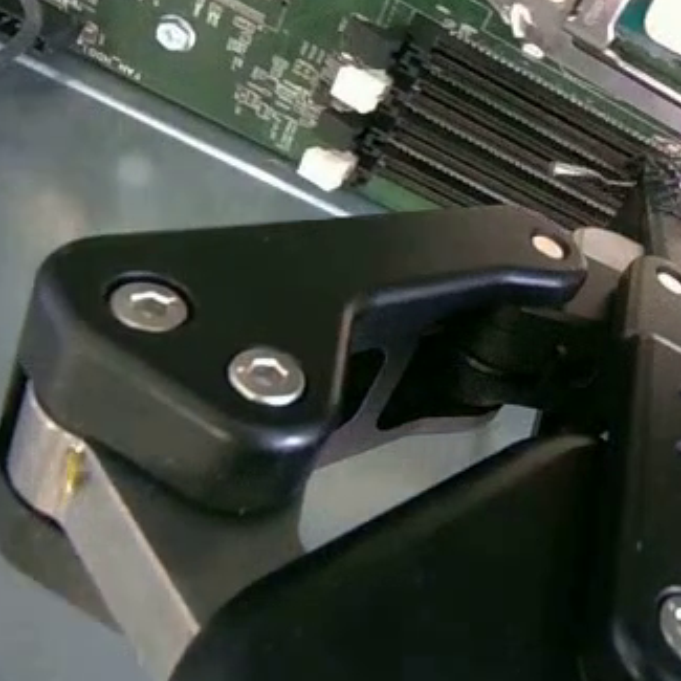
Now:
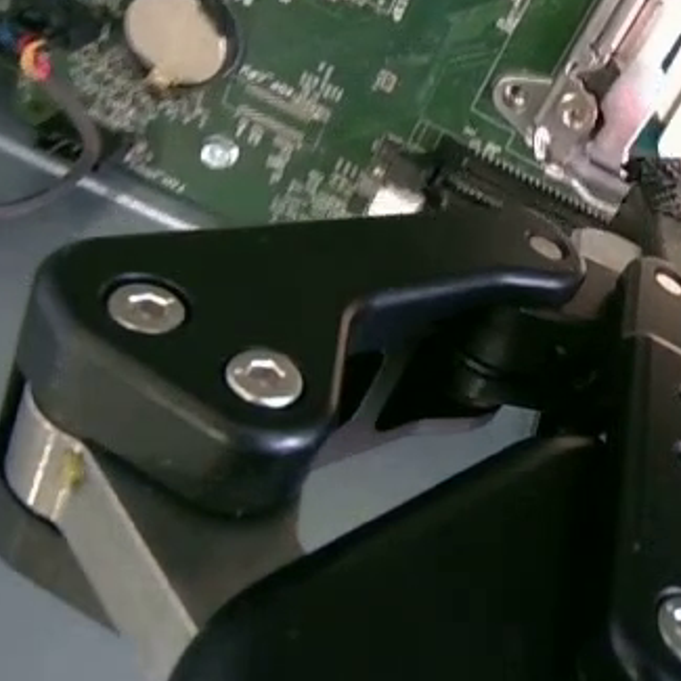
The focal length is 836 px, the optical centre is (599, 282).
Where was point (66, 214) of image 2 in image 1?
[10, 94]
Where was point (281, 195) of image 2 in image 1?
[244, 83]
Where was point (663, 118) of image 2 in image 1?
out of view
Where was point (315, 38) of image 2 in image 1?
out of view
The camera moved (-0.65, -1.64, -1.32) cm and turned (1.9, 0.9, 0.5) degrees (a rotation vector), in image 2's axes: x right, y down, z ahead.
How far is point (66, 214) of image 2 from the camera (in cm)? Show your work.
Match in image 1: (10, 94)
Lens distortion: too large to triangulate
Estimated depth ≈ 17.7 cm
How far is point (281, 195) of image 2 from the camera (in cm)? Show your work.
Match in image 1: (244, 83)
Lens distortion: small
Without the rotation = (244, 83) rotated by (-1.9, -0.9, -0.5) degrees = (229, 114)
Shift in y = 114 - 195 = -81 px
Pixels from centre = 114 - 282 = -168 px
Depth = (focal length × move down - pixels from centre × move ahead) / shift = (836 × (-1.64) - (-168) × (-1.32)) / (-81) = (-1371.04 - 221.76) / (-81) = -1592.8 / (-81) = 19.7 cm
